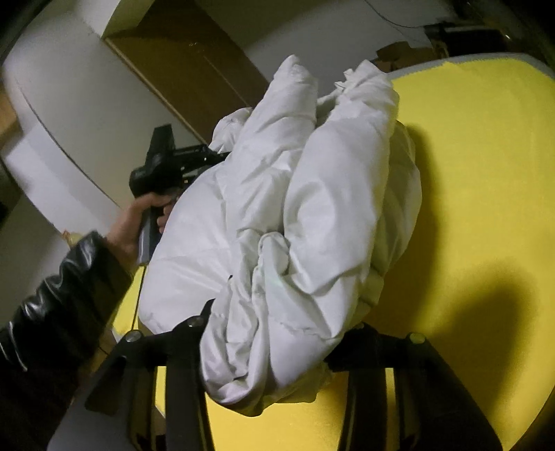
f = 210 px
range to the spot at pixel (122,195):
65 cm
range to the spot at pixel (321,330):
7 cm
range to the spot at pixel (123,202):
65 cm
range to the spot at pixel (232,372):
6 cm
range to the spot at pixel (164,207):
29 cm
range to the spot at pixel (196,80):
97 cm
